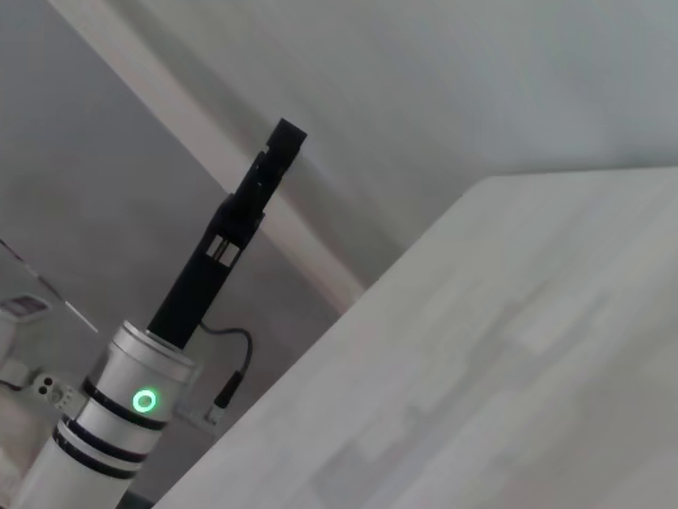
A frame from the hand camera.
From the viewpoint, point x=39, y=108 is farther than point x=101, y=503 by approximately 105.9 cm.
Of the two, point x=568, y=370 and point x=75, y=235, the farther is point x=75, y=235.
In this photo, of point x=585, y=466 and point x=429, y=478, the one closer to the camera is point x=585, y=466.
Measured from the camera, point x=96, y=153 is 154.4 cm away.
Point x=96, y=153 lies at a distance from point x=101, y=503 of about 118.9 cm.
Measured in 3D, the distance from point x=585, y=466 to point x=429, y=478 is 11.5 cm.
